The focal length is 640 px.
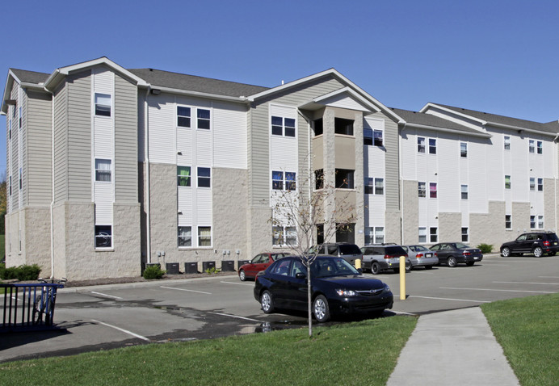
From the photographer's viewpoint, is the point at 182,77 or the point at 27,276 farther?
the point at 182,77

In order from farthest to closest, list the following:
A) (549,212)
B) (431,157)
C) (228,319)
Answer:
(549,212), (431,157), (228,319)

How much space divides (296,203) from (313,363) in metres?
26.8

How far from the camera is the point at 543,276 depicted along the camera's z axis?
26.1 m

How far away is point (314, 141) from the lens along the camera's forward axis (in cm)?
3862

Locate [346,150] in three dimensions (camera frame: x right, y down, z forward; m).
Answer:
(4.08, -2.56, 38.47)

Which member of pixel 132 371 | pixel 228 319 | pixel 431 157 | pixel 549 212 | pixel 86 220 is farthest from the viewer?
pixel 549 212

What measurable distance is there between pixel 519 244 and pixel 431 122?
10686 millimetres

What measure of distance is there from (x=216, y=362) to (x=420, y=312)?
26.1ft

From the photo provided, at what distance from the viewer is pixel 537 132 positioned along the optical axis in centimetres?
5269

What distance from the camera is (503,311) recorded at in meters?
14.5

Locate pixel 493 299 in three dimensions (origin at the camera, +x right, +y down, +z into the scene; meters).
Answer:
(6.29, 3.12, 18.47)

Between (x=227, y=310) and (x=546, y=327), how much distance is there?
9.41m

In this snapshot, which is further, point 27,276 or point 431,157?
point 431,157

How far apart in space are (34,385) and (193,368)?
197 cm

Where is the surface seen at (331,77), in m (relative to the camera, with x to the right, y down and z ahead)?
(3.25, -7.21, 39.67)

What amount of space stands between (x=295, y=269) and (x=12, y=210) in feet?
88.4

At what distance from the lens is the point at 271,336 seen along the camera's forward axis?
11.9 meters

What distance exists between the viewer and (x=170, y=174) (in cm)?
3391

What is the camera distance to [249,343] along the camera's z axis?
11.1m

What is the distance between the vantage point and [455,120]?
50.9 m

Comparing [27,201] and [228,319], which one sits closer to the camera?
[228,319]

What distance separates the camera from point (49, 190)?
110ft
